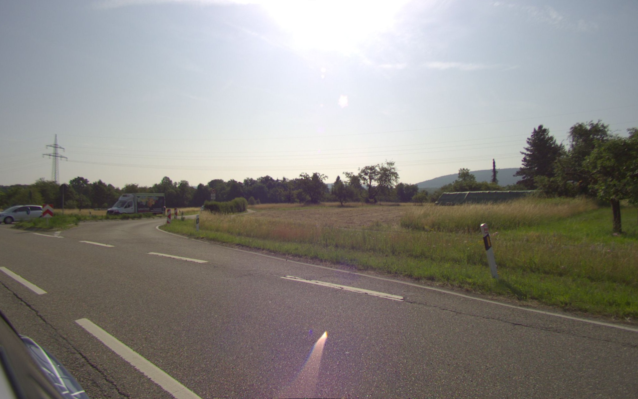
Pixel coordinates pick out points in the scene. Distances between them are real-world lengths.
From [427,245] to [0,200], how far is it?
104332mm

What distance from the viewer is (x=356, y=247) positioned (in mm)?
10502

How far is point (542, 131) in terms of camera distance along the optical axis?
2950 inches

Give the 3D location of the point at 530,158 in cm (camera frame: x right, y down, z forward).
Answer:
(5153, -911, 7880)

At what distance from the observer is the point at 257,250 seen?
11.1 m

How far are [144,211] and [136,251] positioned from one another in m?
34.3

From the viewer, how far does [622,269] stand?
20.1 feet

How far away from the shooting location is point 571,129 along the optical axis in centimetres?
3283

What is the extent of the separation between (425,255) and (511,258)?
1958mm

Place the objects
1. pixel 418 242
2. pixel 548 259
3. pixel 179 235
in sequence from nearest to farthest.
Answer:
pixel 548 259
pixel 418 242
pixel 179 235

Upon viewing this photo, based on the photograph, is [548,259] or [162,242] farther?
[162,242]

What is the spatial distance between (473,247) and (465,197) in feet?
222

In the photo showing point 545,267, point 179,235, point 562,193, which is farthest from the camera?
point 562,193

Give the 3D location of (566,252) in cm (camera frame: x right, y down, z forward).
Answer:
(606, 126, 798)

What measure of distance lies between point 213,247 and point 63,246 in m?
5.45

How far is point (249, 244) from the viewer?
39.4 feet

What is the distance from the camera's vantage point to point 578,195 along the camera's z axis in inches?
1226

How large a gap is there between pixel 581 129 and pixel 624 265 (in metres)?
33.0

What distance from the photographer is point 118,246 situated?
11.7 metres

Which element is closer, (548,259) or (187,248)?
(548,259)

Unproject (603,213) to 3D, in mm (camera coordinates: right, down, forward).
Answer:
(19299, 984, 22071)

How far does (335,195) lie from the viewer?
66.9m
